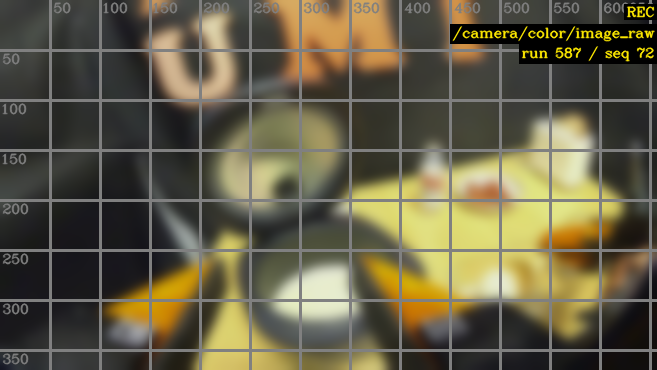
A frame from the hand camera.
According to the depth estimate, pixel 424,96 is 72.4 centimeters from the camera.
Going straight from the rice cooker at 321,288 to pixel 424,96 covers 65.6 centimeters.
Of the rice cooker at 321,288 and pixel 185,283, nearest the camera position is pixel 185,283.
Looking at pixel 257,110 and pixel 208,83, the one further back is pixel 208,83.
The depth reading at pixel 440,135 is 79.7 centimeters.
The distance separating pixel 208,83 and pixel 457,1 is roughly 84.8 centimeters.
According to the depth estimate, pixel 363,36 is 62.2 centimeters from the camera.
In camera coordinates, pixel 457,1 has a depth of 54.1 centimeters.
